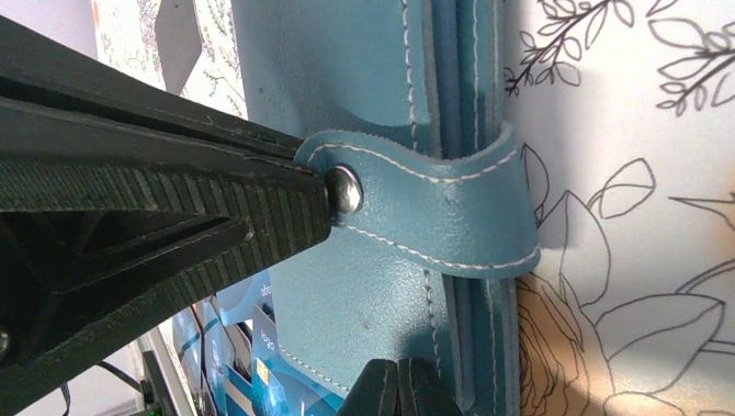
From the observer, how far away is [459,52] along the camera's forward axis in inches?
2.94

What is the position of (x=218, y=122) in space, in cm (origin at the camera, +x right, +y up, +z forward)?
(-2.7, 1.6, 8.9)

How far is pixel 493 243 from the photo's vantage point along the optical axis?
69 mm

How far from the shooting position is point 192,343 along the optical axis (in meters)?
0.320

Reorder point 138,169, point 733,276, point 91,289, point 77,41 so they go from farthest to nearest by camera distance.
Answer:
point 77,41 → point 91,289 → point 138,169 → point 733,276

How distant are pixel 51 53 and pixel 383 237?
2.66 inches

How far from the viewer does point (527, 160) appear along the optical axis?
0.078 metres

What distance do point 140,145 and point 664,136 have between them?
0.077m

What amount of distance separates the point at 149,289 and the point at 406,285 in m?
0.048

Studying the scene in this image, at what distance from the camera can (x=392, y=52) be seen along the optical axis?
3.01 inches

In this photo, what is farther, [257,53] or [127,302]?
[257,53]

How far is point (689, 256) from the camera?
58 millimetres

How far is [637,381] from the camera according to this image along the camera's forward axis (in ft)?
0.217

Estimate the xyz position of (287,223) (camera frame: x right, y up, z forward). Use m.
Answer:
(-0.015, -0.003, 0.089)

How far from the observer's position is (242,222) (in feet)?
0.305

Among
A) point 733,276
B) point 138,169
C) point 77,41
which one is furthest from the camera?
point 77,41

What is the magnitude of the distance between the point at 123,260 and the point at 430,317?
6.6 centimetres

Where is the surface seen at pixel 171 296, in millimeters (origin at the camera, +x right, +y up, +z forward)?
(-38, -17, 93)

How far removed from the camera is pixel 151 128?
0.086 meters

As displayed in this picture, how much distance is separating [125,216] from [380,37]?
7.4cm

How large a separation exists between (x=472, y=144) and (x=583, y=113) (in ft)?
0.057

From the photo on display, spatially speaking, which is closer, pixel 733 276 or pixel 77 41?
pixel 733 276

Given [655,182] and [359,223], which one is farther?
[359,223]
